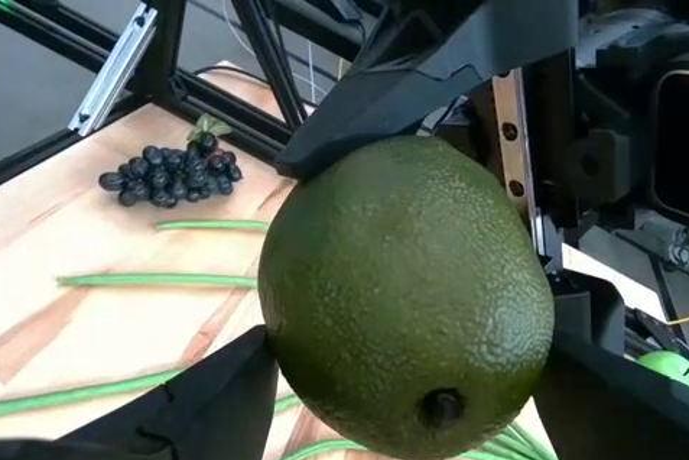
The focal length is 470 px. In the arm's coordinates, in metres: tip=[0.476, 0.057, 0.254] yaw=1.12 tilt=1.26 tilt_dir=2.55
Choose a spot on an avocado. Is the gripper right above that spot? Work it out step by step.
Avocado: at (405, 291)
Where the gripper would land: below the picture
Offset right in the picture ~ -0.016 m
Offset up in the picture ~ -0.017 m, ignoring height (the point only appears above the landing spot because of the viewpoint)
Picture right, in the arm's axes = (cos(yaw), sin(yaw)) = (cos(1.12), sin(1.12)) = (0.436, 0.900)
Picture up, in the arm's axes = (-sin(yaw), cos(yaw)) = (-0.900, 0.436)
Move = offset right * picture right + offset up * picture up = -0.016 * (0.436, 0.900) + (-0.017) * (-0.900, 0.436) = (0.008, -0.022) m
New position = tip + move = (0.476, 0.057) + (0.008, -0.022) = (0.484, 0.035) m
Distance to move = sqrt(0.008**2 + (-0.022)**2) = 0.023 m
Lined up (within 0.02 m)? 0.023 >= 0.02, so no
